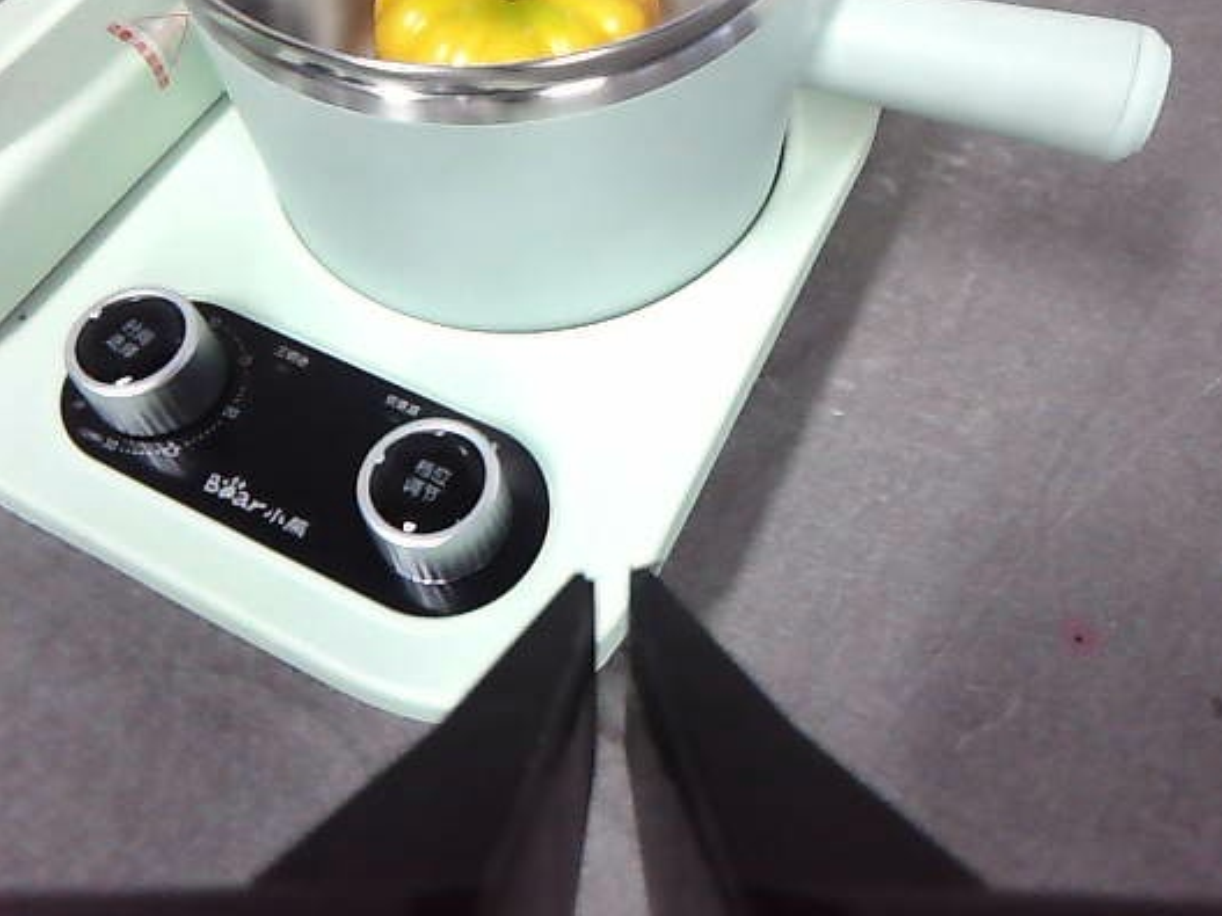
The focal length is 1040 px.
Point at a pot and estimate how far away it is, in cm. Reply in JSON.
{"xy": [555, 191], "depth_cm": 23.4}
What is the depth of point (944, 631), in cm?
29.2
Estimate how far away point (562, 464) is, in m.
0.260
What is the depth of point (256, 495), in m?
0.256
